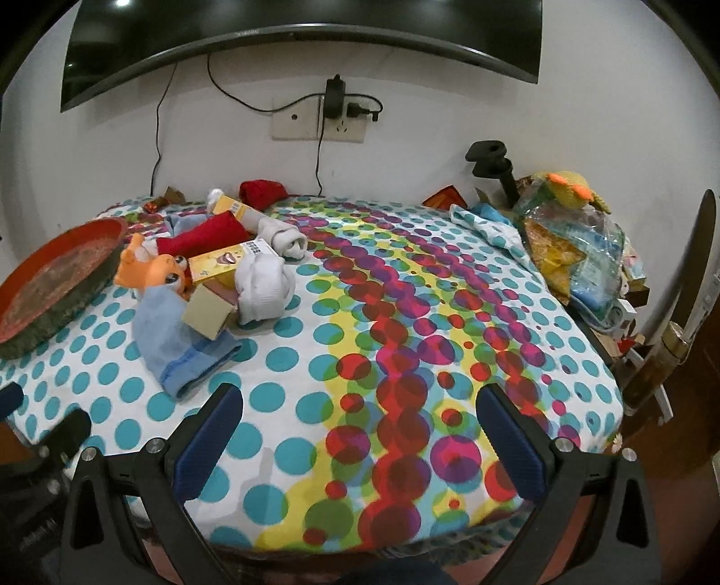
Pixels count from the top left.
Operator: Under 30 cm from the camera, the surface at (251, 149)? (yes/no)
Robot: No.
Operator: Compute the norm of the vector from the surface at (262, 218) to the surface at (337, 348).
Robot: Around 0.194 m, point to point.
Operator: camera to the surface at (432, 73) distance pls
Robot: Approximately 0.356 m.
